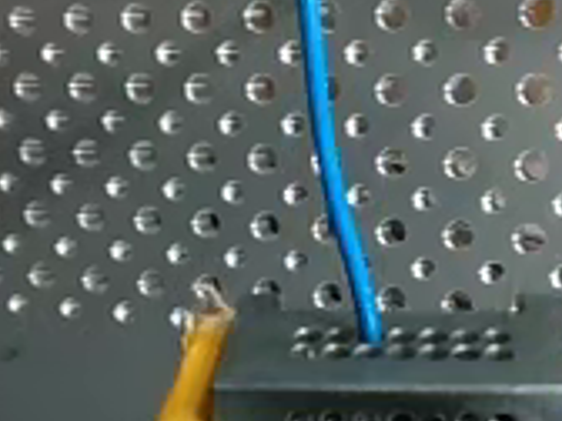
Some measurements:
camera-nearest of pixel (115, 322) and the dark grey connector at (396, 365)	dark grey connector at (396, 365)
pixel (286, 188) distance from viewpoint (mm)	304
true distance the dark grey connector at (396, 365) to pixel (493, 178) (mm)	175
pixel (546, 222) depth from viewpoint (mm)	272
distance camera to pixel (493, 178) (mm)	277
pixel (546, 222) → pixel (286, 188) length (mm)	79
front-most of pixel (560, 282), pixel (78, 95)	pixel (560, 282)
